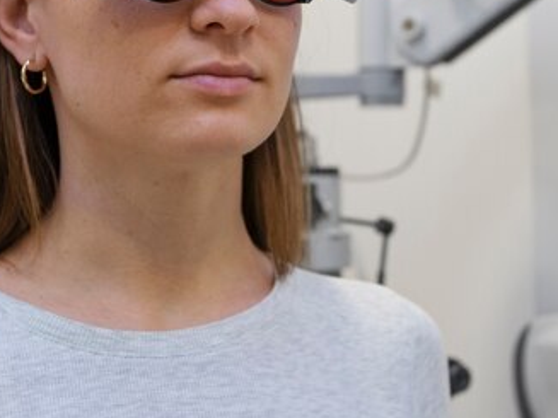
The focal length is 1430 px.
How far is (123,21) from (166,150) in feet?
0.26

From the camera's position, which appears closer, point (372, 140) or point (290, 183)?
point (290, 183)

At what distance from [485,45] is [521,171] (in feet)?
0.85

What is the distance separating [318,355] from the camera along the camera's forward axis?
0.93 meters

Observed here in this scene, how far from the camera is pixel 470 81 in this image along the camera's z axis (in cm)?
257

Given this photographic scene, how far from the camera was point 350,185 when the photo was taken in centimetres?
306

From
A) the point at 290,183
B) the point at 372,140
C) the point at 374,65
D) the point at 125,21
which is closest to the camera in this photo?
the point at 125,21

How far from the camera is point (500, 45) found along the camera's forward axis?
2472mm

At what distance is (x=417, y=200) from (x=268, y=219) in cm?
177

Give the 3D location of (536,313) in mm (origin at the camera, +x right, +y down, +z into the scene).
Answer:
(426, 172, 2368)

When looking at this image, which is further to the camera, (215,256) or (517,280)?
(517,280)

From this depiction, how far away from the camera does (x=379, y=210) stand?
2.94m

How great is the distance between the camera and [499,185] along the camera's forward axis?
2.46 m

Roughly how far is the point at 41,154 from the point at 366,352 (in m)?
0.25

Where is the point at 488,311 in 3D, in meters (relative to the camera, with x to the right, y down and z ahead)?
(0.37, 0.18, 2.50)

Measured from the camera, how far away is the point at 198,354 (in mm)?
872

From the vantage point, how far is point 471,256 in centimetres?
256

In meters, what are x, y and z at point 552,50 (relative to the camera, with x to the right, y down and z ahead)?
(0.46, -0.27, 2.38)

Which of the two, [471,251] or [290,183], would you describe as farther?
[471,251]

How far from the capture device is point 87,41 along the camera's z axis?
2.73 ft

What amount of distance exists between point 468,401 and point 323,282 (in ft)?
5.35

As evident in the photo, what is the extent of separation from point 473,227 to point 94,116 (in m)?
1.77

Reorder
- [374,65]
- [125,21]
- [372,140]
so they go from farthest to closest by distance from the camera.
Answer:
[372,140], [374,65], [125,21]
